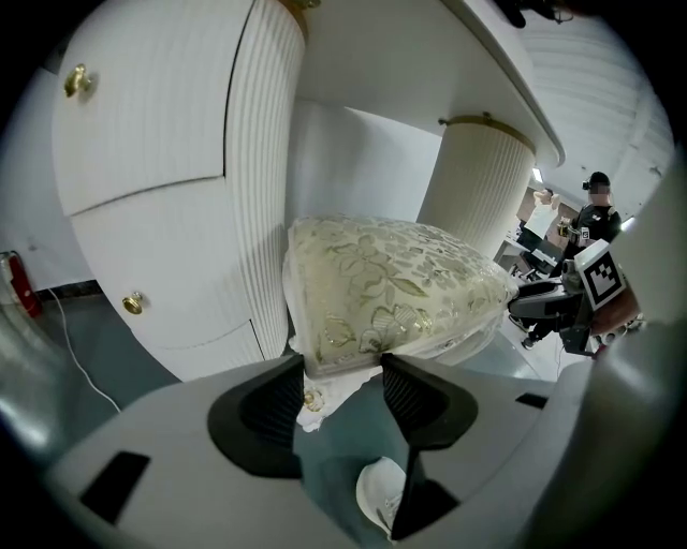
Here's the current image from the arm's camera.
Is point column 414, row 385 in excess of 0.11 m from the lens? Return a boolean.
False
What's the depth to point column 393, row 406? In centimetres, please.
7.6 cm
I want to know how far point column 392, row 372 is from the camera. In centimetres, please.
8.0 cm
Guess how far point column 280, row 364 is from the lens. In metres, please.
0.078 m
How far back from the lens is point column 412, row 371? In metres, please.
0.068 m
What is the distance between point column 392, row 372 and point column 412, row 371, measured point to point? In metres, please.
0.016 m
